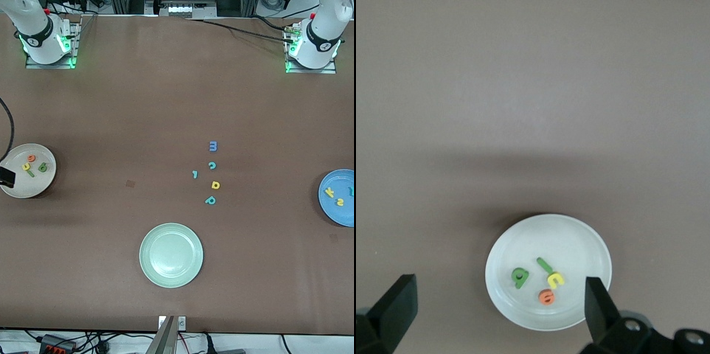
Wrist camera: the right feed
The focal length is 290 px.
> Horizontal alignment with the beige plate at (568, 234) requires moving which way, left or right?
right
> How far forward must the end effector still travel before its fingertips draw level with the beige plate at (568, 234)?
around 28.7 cm
